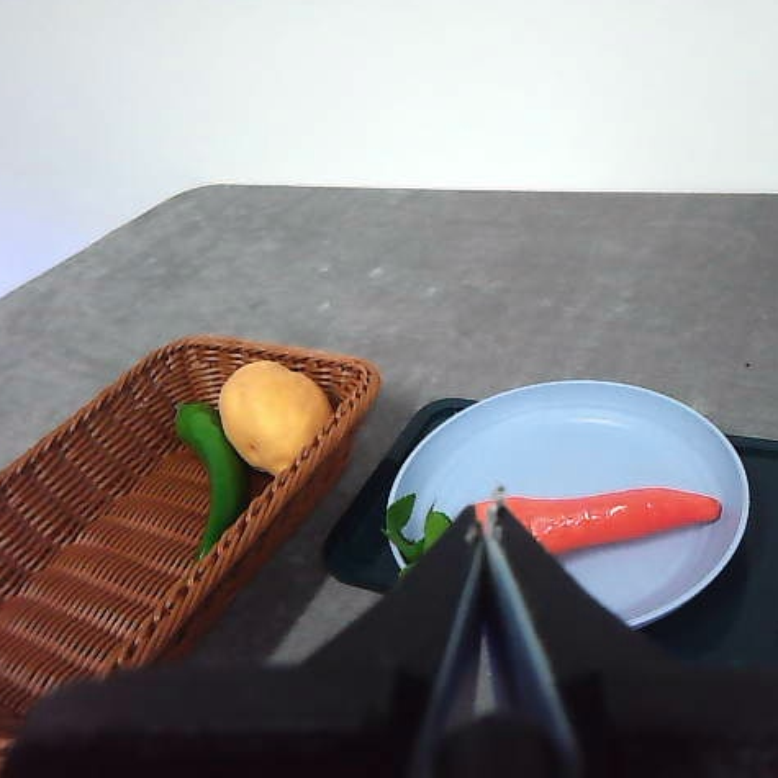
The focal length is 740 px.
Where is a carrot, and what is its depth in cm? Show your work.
Pixel: (603, 516)
Opposite edges: (612, 493), (615, 542)
Size in pixels = sqrt((615 - 612)^2 + (542 - 493)^2) = 49 px
Actual size ≈ 2.6 cm
Distance from the camera = focal length * actual size / size in pixels = 740 * 2.6 / 49 = 39.3 cm
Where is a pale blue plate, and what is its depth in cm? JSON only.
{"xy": [603, 420], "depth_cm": 47.3}
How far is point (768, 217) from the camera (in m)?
0.687
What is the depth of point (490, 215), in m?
0.790
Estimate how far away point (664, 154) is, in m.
0.748
